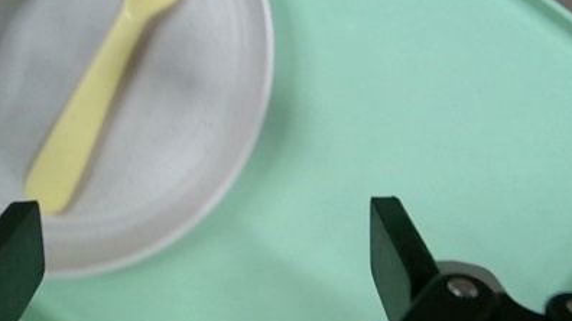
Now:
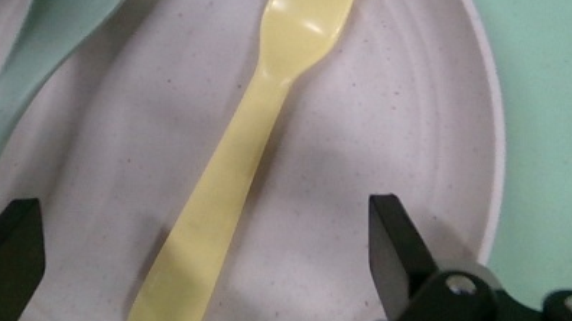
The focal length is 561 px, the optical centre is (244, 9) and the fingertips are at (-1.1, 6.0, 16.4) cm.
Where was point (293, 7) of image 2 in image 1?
out of view
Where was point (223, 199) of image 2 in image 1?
[95, 100]
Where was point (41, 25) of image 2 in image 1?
out of view
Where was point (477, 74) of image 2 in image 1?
[261, 18]
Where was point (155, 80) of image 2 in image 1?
[52, 15]
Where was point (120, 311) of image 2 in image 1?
[21, 179]
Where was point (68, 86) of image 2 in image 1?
out of view
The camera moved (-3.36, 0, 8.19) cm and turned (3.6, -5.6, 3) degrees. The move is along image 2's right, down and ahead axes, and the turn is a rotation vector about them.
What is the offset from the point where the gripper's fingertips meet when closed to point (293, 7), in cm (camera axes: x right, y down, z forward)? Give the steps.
In image 1: out of view, so can't triangulate
Depth ≈ 17.7 cm
Right of the camera = (x - centre x) * depth / focal length = (293 - 244) * 17.7 / 561 = 1.5 cm
Down from the camera = (y - centre y) * depth / focal length = (7 - 9) * 17.7 / 561 = -0.1 cm
From the fingertips = (right, down, depth) - fingertips = (1.5, -0.1, 17.7) - (-1.1, 6.0, 16.4) = (2.6, -6.1, 1.3) cm
Between the fingers? no
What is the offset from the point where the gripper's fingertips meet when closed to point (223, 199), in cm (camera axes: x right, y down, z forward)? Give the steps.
In image 1: (95, 100)
Lens distortion: small
With the camera's turn undone = (95, 100) rotated by (-3.6, 5.6, -3) degrees = (157, 141)
Shift in x = 157 - 223 = -66 px
Pixels from centre = 157 - 244 = -87 px
Depth = (focal length * move right - pixels from centre * move ahead) / shift = (561 * (-3.36) - (-87) * 8.19) / (-66) = (-1884.96 - (-712.53)) / (-66) = -1172.43 / (-66) = 17.8 cm
Right of the camera = (x - centre x) * depth / focal length = (223 - 244) * 17.8 / 561 = -0.7 cm
Down from the camera = (y - centre y) * depth / focal length = (199 - 9) * 17.8 / 561 = 6.0 cm
From the fingertips = (right, down, depth) - fingertips = (-0.7, 6.0, 17.8) - (-1.1, 6.0, 16.4) = (0.4, 0.0, 1.4) cm
Between the fingers? maybe
